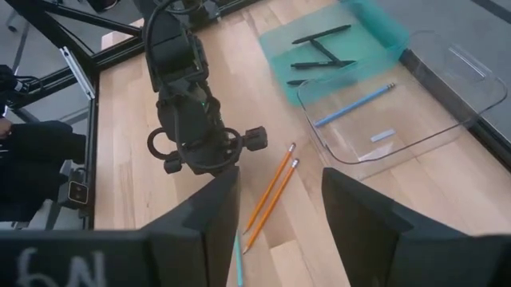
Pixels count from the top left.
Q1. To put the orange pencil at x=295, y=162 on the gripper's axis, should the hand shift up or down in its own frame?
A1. Go down.

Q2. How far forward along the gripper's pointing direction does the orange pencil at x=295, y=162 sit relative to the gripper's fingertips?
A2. Something like 13.3 inches.

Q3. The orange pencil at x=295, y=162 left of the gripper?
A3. nope

